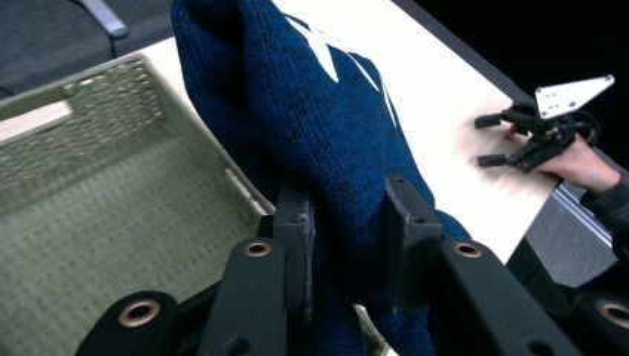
1. closest to cam between the basket located at 89,193 and the spot at pixel 28,88?
The basket located at 89,193.
2. What depth would a depth sensor at the camera report for the spot at pixel 562,100 in mm?
Roughly 437 mm.
3. Find the depth of the blue knit sweater located at 327,134. I need it in mm.
Roughly 85 mm.
4. Is the distance from the camera to the spot at pixel 160,152 smaller than the distance from the camera to the spot at pixel 338,169? Yes or no?
No.
5. Identify whichever of the spot at pixel 353,193 and the spot at pixel 128,178 lies farther from the camera.
The spot at pixel 128,178.
